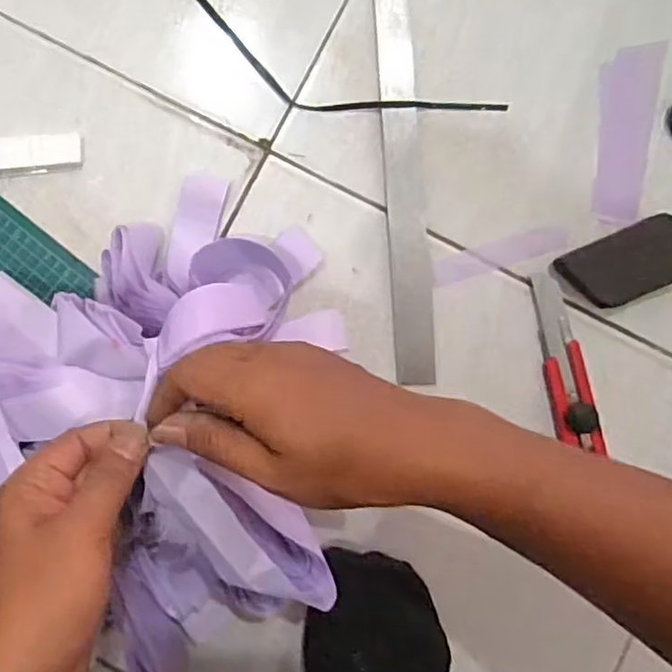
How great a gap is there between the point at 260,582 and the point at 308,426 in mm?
122

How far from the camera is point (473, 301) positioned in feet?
1.714

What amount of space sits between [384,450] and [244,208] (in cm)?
25.2

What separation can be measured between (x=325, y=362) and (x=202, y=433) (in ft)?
0.232

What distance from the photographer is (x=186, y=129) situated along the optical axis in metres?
0.475

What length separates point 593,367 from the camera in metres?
0.532

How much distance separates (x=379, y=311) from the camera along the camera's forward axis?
507 millimetres

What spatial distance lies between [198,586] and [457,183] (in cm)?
35.2

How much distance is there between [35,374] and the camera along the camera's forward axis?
36.6 cm

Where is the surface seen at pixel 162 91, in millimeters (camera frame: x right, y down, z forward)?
(-138, -195, 471)

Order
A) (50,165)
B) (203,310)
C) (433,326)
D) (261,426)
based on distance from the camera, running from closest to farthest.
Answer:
(261,426) → (203,310) → (50,165) → (433,326)

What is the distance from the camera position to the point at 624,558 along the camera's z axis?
0.310 meters

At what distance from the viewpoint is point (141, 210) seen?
0.474 metres

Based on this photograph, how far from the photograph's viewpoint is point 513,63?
524 millimetres

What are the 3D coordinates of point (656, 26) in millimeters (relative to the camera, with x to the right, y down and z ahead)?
(242, -246, 542)

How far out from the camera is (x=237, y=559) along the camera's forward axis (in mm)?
368

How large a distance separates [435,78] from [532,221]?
13.4 centimetres

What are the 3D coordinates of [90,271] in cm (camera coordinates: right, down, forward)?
(-18.9, -4.9, 45.7)

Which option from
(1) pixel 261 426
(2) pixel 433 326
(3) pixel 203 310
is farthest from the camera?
(2) pixel 433 326

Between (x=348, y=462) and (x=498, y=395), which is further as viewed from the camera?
(x=498, y=395)

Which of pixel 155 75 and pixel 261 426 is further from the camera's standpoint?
pixel 155 75

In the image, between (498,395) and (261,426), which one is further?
(498,395)
